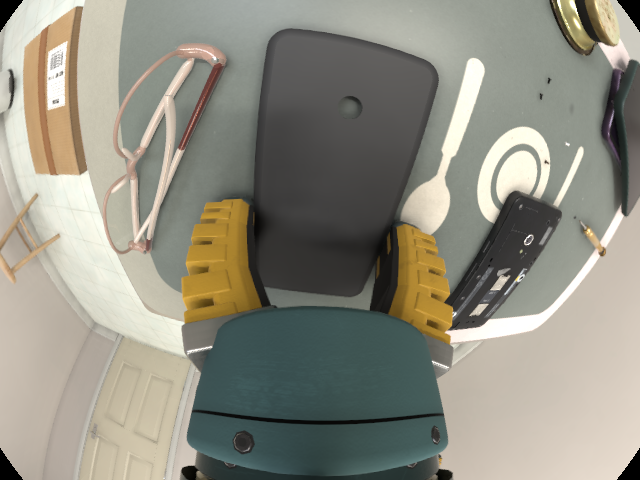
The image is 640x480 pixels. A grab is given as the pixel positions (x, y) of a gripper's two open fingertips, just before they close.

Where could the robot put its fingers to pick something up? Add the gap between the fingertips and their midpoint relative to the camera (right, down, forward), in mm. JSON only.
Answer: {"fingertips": [[127, 136], [194, 156]], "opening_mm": 45, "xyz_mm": [-81, -47, 88]}

